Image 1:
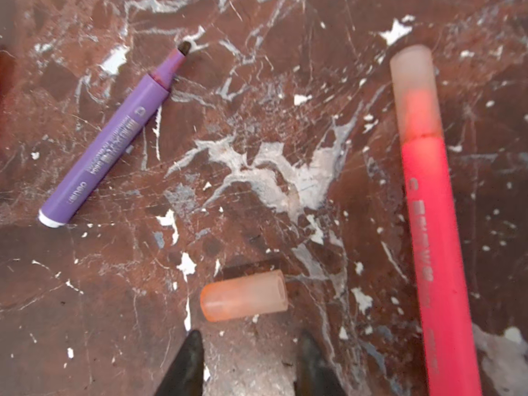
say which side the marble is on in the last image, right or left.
left
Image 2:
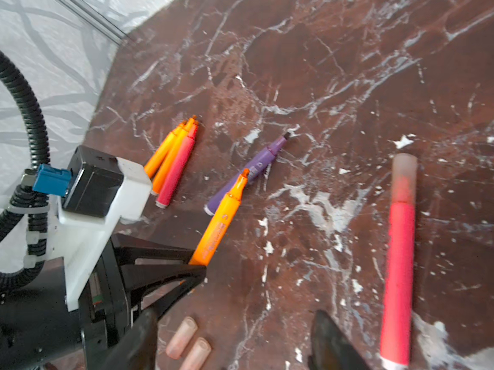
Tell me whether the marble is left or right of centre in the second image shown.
right
